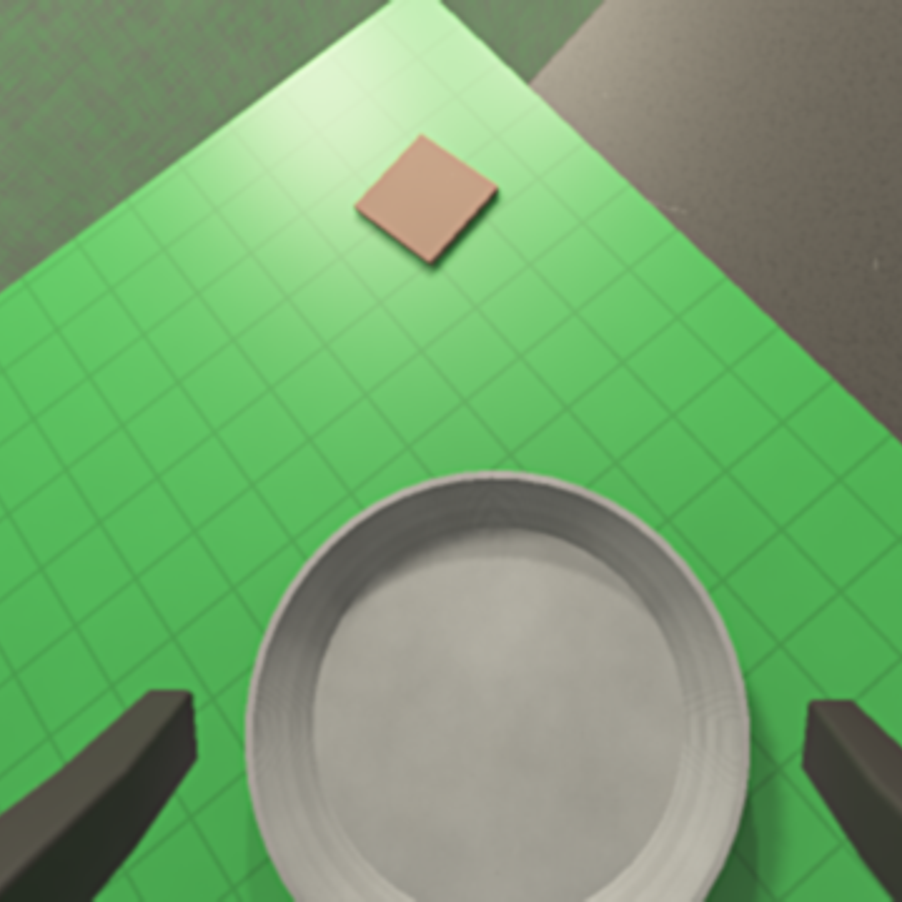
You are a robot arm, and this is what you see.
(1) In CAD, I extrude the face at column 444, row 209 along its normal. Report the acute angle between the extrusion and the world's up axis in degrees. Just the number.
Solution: 0
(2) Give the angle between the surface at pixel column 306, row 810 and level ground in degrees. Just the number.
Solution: 43
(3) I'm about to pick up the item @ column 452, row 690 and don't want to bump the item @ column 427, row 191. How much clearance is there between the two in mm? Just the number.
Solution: 99
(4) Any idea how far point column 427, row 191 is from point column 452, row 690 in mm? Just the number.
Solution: 207
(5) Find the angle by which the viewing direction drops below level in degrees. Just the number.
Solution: 73
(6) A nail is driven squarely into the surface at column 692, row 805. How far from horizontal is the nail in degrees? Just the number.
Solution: 47
